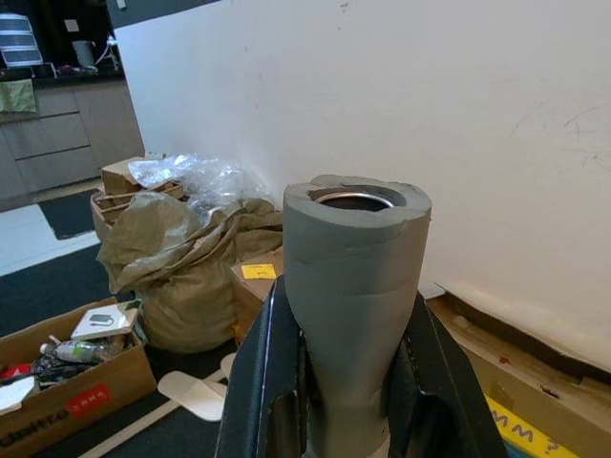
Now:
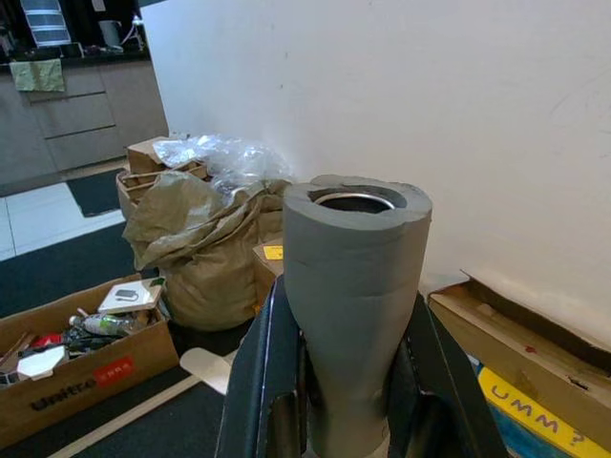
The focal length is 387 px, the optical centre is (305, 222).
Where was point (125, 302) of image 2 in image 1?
[100, 327]
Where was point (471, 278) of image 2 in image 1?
[446, 291]
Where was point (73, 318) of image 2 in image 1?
[44, 346]
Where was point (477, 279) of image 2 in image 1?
[452, 292]
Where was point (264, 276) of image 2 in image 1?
[243, 295]
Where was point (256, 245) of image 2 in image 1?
[234, 265]
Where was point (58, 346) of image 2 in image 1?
[28, 377]
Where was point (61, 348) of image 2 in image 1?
[31, 379]
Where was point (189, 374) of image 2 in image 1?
[167, 399]
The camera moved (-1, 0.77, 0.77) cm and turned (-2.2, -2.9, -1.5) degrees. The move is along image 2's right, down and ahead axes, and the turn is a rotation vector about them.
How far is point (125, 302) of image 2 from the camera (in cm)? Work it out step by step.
Same point in image 1: (100, 327)
Lens distortion: small
Corrected for the turn = (100, 327) rotated by (2.2, 2.9, 1.5) degrees = (124, 304)
Parallax in y = 304 - 302 = 2 px, too small to triangulate
Depth ~ 116.9 cm
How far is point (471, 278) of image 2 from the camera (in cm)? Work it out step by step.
Same point in image 1: (446, 291)
Lens distortion: small
Corrected for the turn = (446, 291) rotated by (2.2, 2.9, 1.5) degrees = (466, 281)
Parallax in x = 466 - 471 = -5 px, too small to triangulate
Depth ~ 88.4 cm
